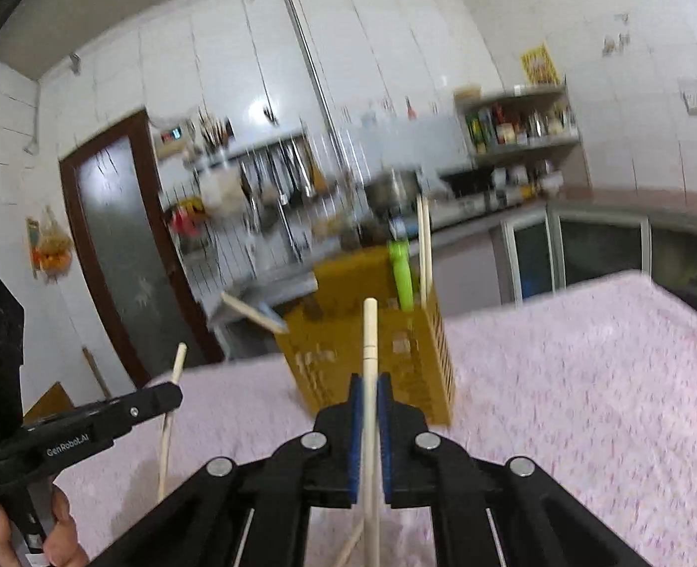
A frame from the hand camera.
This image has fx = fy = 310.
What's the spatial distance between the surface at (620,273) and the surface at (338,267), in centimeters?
130.0 centimeters
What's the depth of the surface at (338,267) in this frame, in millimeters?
324 millimeters
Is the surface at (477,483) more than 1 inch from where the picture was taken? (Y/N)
Y
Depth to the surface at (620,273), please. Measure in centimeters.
92.0 centimeters
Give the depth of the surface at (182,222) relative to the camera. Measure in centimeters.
132.9 centimeters
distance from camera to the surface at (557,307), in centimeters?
36.6 centimeters
